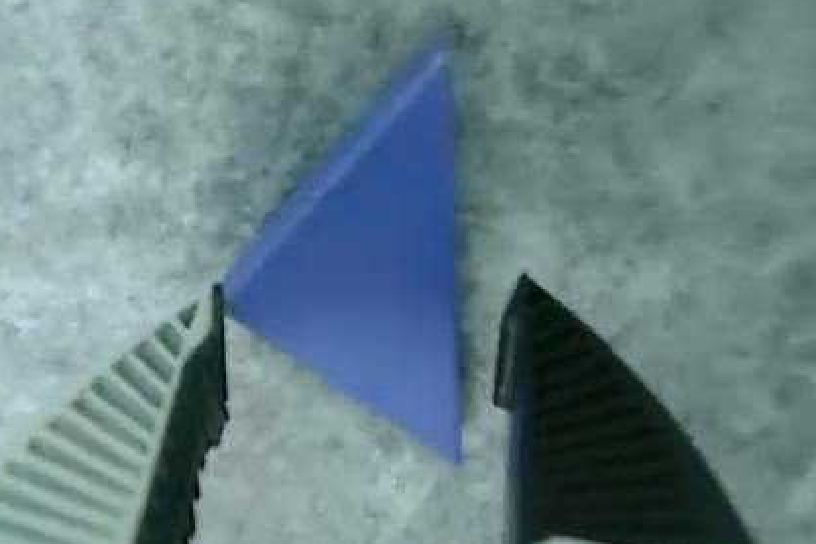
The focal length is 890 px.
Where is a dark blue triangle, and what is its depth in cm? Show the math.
Location: (368, 256)
Endpoints: (240, 256), (456, 253)
Span in the image = √((456 − 240)² + (256 − 253)²) = 216 px
Actual span ≈ 3.0 cm
Depth = focal length × actual span ÷ span in the image = 890 × 3.0 ÷ 216 = 12.4 cm
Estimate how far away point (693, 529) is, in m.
0.082
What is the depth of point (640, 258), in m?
0.134
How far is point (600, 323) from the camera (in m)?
0.138
